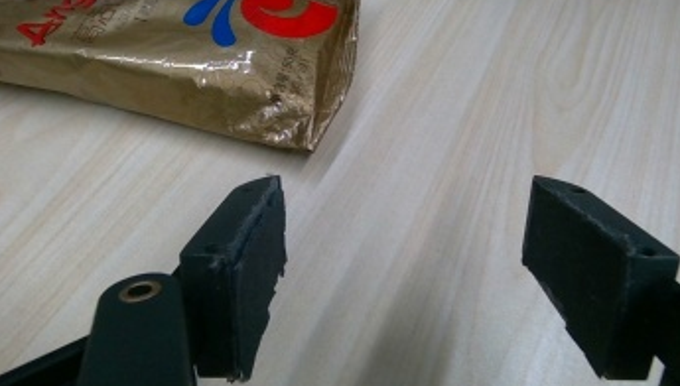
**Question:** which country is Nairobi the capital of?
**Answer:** Kenya

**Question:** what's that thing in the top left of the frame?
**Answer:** It's a shiny gold package with red and blue printing on it.

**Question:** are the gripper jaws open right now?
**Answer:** Yes, the jaws are apart with a clear gap between them.

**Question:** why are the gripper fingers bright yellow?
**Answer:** They aren't yellow, the gripper fingers are black.

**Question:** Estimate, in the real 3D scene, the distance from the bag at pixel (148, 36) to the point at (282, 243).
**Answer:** 0.107 metres

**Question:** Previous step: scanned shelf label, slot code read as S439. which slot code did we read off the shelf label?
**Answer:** The slot code read was S439.

